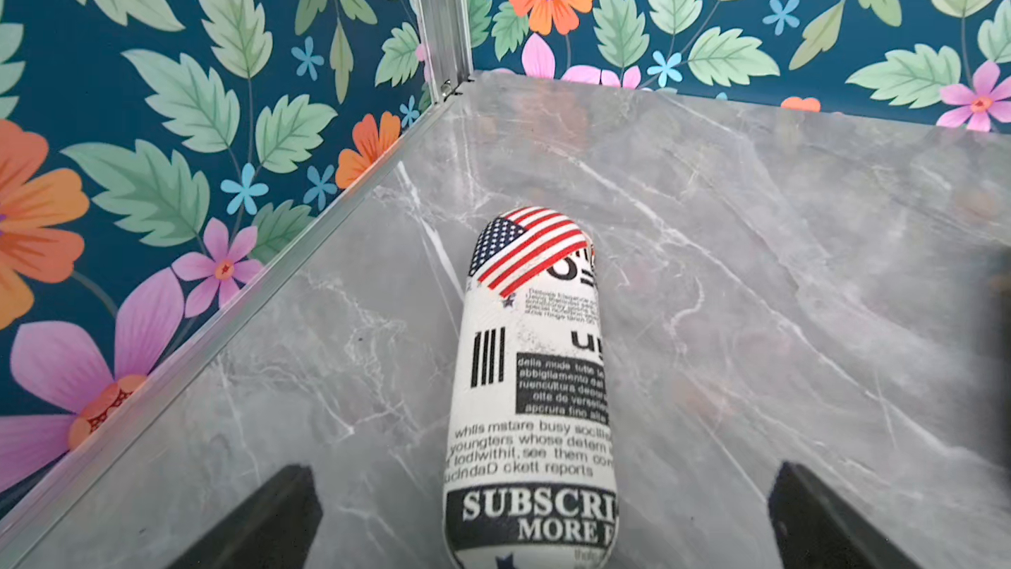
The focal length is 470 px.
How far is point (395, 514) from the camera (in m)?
0.174
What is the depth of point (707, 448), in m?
0.193
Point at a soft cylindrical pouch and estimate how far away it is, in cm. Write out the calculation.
Position in the image: (532, 380)
Opposite edges: (452, 406), (606, 402)
Apparent span = sqrt((606 - 452)^2 + (406 - 402)^2) = 154 px
Actual span: about 5.6 cm
Distance from the camera = focal length * actual span / apparent span = 470 * 5.6 / 154 = 17.1 cm
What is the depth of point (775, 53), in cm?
40.1
